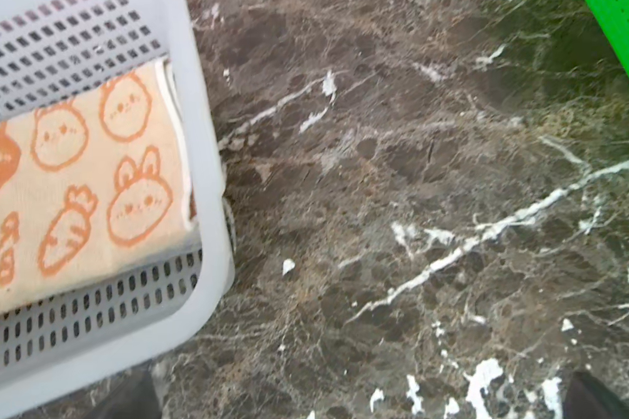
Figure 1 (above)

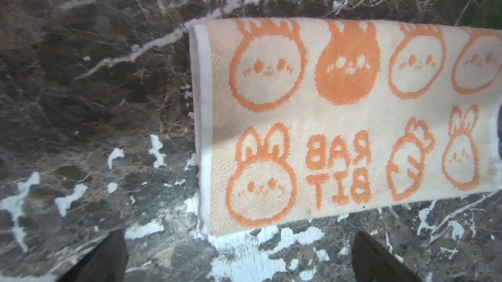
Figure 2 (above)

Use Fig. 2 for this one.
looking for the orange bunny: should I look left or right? Right.
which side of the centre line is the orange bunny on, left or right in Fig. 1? Left.
